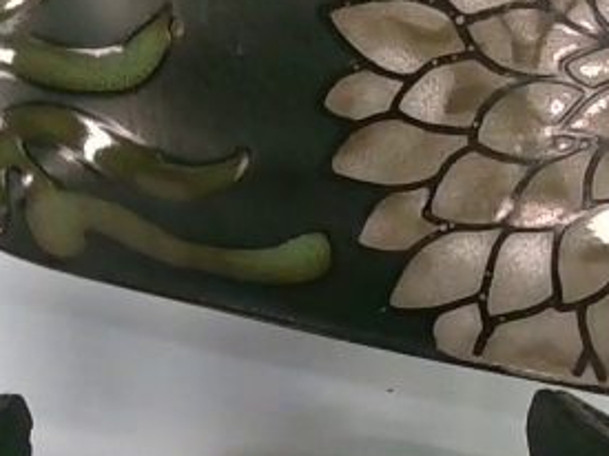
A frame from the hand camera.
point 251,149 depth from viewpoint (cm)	16.4
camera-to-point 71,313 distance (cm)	19.7
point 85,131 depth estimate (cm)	16.4
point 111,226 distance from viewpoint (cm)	16.5
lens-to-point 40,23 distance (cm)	16.0
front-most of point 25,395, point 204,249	point 204,249
